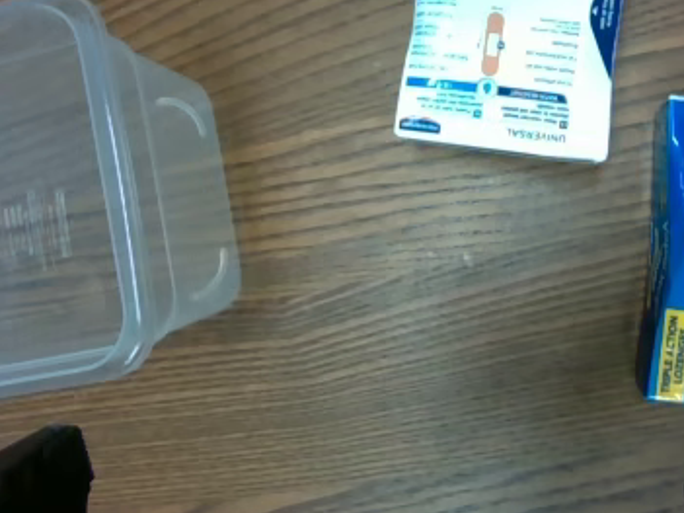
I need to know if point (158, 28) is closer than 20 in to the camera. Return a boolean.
True
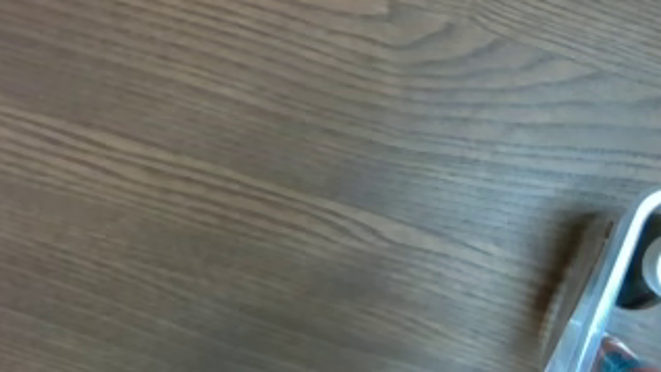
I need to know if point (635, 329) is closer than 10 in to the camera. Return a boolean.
False
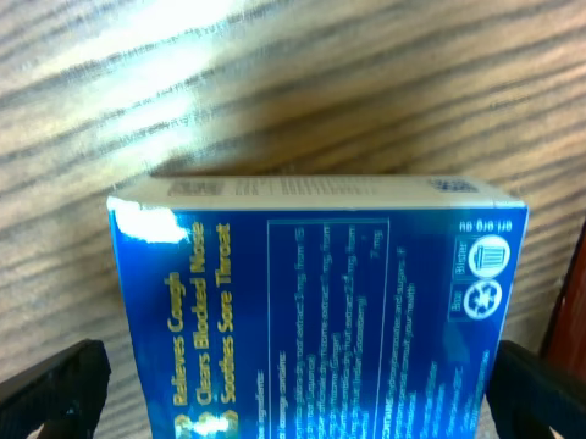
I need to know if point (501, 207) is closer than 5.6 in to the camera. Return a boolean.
True
